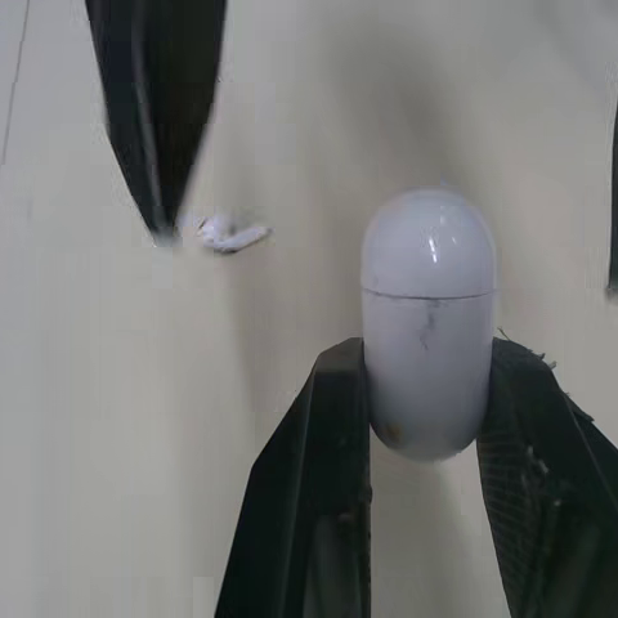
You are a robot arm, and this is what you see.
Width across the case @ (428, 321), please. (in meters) 0.020
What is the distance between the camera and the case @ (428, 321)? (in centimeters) 7.2
